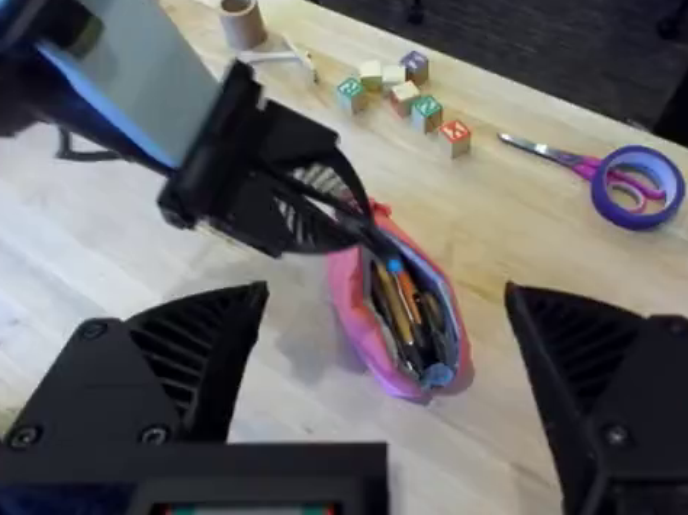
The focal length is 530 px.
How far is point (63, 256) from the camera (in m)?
0.627
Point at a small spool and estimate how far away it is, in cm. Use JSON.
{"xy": [240, 15], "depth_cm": 74.5}
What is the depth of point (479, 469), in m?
0.492
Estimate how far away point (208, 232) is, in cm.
63.5
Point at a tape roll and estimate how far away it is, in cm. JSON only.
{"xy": [640, 158], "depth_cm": 62.2}
